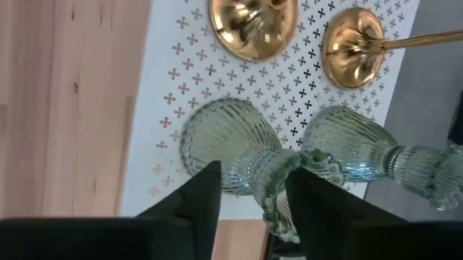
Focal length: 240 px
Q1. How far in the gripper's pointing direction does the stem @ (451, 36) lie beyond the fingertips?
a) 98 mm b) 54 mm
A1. b)

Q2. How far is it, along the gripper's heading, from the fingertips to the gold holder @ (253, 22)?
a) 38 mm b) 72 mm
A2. b)

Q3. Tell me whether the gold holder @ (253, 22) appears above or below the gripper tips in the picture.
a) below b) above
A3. b)

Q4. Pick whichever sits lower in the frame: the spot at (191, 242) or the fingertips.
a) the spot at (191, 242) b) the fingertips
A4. a)

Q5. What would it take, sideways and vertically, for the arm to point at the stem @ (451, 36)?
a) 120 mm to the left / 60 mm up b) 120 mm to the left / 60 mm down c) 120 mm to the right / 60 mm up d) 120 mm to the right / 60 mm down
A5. c)

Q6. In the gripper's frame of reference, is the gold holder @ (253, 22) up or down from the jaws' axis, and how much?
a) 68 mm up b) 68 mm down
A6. a)

